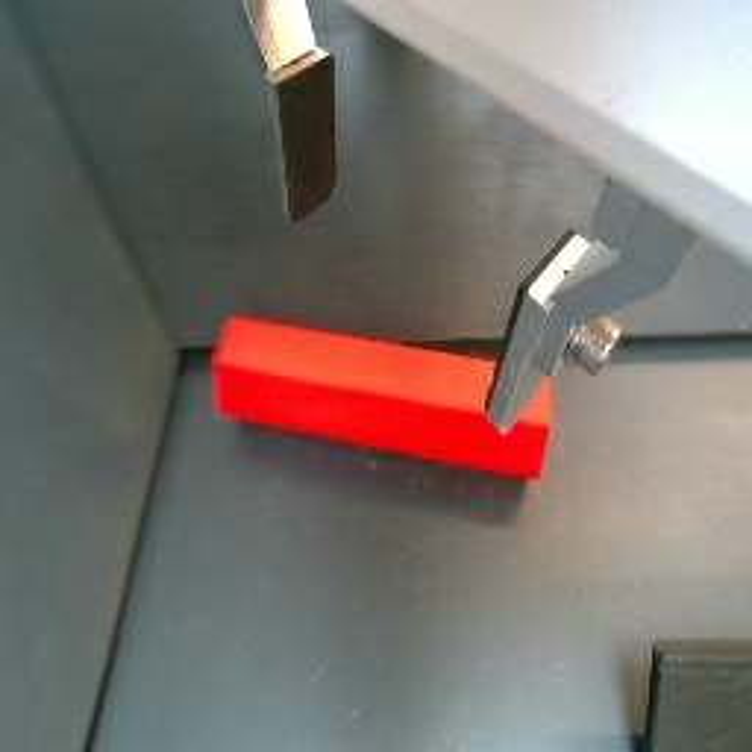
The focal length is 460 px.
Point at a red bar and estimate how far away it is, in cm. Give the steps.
Location: (365, 392)
Endpoints: (216, 361), (550, 428)
Span in the image = √((550 - 216)² + (428 - 361)²) = 341 px
Real span ≈ 14.6 cm
Depth = focal length × real span / span in the image = 460 × 14.6 / 341 = 19.7 cm
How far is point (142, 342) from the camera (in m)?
0.233
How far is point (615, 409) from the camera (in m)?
0.231
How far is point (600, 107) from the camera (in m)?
0.063
